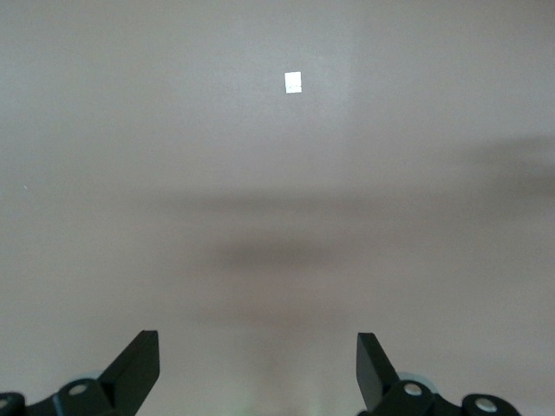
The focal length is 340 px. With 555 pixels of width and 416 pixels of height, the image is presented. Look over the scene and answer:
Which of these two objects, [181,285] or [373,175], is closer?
[373,175]

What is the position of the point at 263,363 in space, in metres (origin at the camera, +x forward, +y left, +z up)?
(0.658, 0.033, -0.299)

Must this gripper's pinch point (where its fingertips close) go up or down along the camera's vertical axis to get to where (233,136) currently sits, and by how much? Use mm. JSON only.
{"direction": "up", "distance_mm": 184}

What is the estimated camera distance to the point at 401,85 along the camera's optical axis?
1.697ft

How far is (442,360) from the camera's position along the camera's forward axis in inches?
25.66

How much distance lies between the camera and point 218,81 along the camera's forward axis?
517 millimetres

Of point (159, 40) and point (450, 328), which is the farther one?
point (450, 328)

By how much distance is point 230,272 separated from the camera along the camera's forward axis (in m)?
0.607

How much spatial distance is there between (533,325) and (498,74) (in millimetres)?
465

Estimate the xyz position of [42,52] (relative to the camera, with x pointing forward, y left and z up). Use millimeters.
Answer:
(509, 363, 243)

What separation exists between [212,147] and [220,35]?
167mm

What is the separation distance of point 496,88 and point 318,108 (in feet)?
0.911

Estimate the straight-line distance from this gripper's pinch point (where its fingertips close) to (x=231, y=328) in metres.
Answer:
0.507

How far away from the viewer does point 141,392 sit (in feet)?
0.431

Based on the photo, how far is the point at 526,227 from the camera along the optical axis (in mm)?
579

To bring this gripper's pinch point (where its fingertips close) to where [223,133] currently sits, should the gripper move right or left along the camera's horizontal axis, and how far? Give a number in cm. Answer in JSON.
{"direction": "left", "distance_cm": 8.1}

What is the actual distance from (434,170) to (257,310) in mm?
398

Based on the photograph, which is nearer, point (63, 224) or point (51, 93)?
point (51, 93)

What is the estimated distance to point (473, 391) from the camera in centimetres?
66.9

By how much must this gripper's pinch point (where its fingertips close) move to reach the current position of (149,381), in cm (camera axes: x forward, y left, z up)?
(-2.1, 4.6, -1.1)

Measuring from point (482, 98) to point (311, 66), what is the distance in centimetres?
27.3

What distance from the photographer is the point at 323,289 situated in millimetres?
614

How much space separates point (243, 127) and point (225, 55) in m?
0.109

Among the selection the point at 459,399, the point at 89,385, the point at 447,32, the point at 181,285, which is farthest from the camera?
the point at 459,399

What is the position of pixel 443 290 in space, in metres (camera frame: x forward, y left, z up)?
(0.614, -0.300, -0.145)

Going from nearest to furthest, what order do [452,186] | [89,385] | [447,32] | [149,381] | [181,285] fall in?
1. [89,385]
2. [149,381]
3. [447,32]
4. [452,186]
5. [181,285]

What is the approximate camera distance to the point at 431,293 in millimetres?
616
